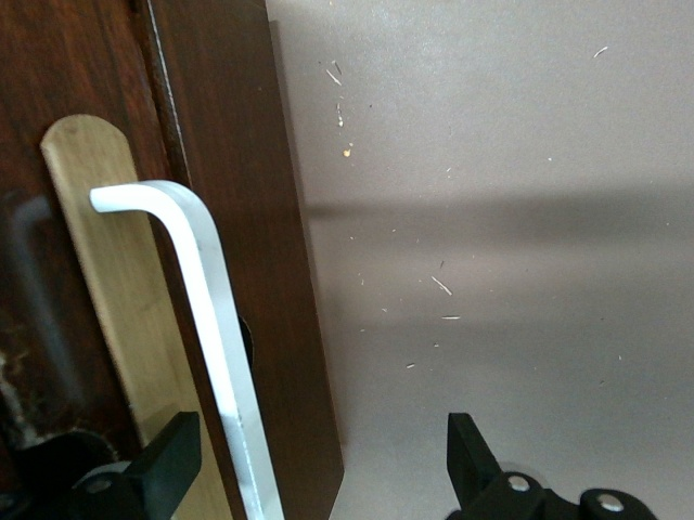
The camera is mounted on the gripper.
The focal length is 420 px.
> What is the separation between the fingertips and the handle located at 206,303?
[A] 15.0 centimeters
[B] 7.3 centimeters
[C] 3.6 centimeters
[D] 30.8 centimeters
B
